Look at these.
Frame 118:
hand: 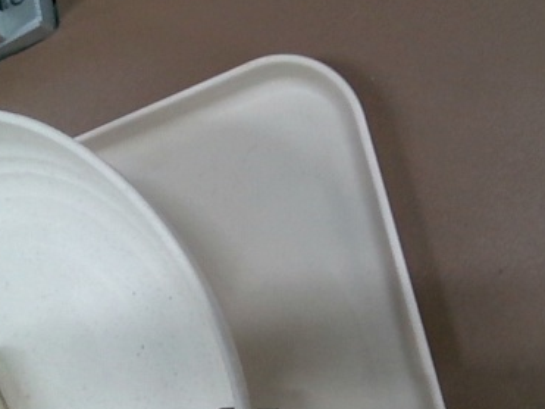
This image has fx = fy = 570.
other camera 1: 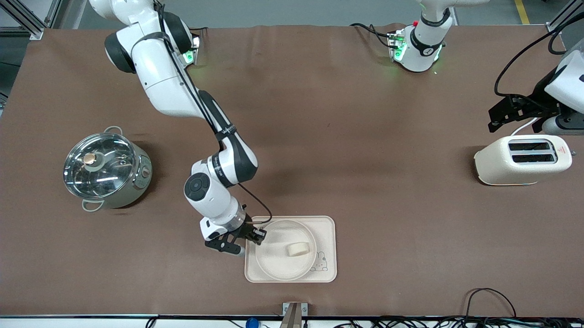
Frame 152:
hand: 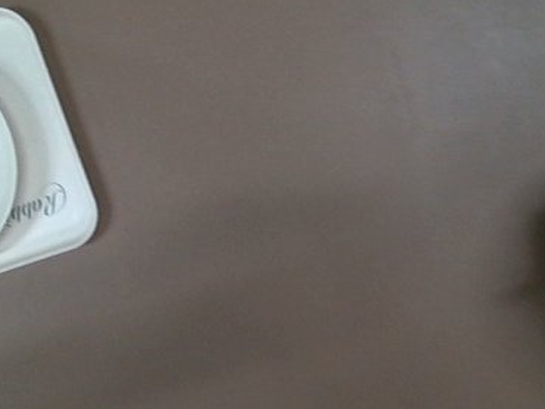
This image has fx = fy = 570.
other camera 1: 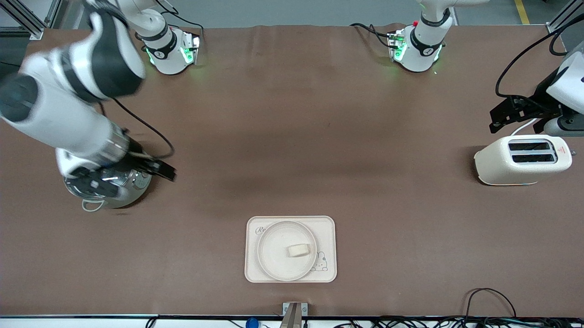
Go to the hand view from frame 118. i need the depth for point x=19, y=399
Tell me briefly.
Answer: About 19.5 cm.
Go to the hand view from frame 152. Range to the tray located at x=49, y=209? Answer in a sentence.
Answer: It's roughly 52.3 cm from the lens.
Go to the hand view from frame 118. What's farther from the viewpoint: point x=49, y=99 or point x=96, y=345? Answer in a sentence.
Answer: That would be point x=49, y=99.
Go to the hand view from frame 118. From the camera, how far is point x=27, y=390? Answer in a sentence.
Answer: Its depth is about 19.5 cm.
